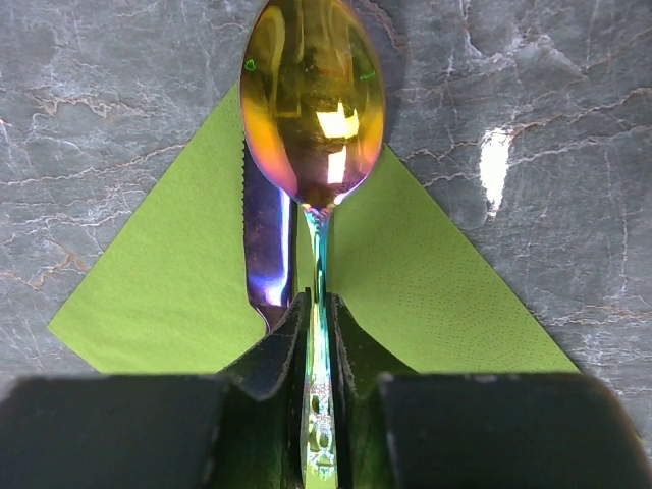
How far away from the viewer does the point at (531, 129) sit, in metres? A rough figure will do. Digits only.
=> 0.12
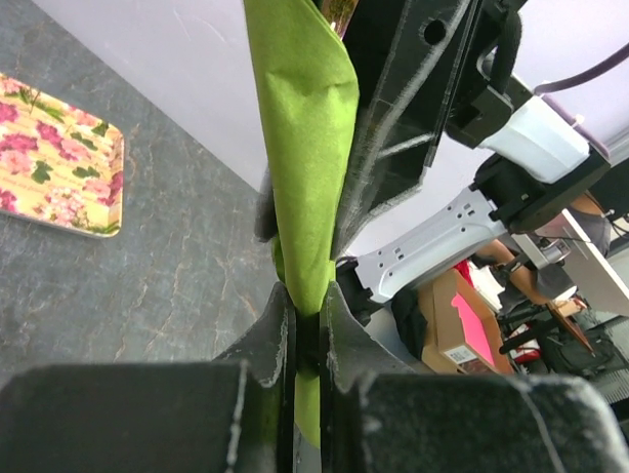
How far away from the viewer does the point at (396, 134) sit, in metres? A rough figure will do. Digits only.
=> 0.16
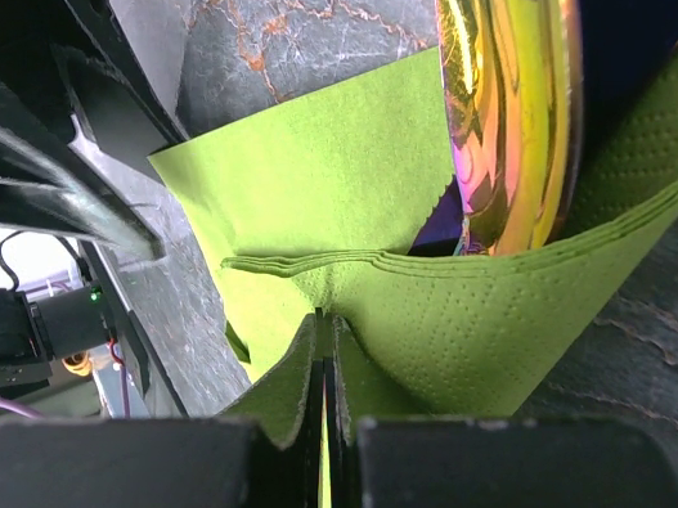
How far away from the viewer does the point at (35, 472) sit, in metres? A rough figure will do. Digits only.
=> 0.03
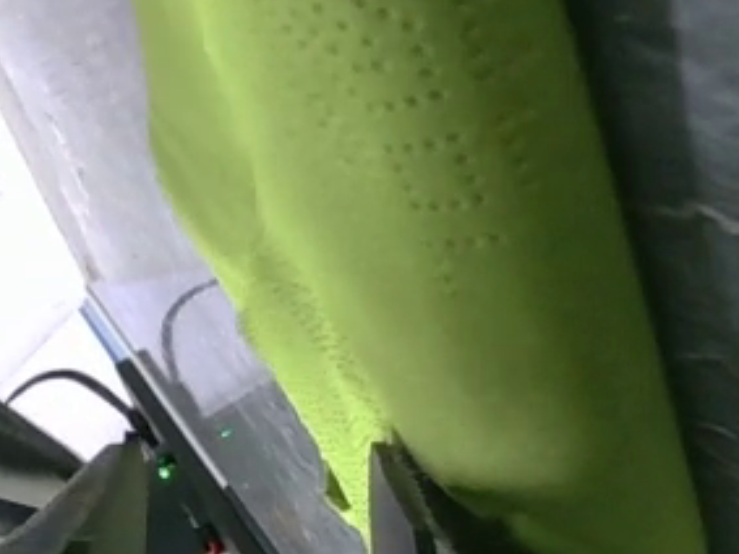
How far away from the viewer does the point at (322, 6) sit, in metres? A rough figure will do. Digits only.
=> 0.08
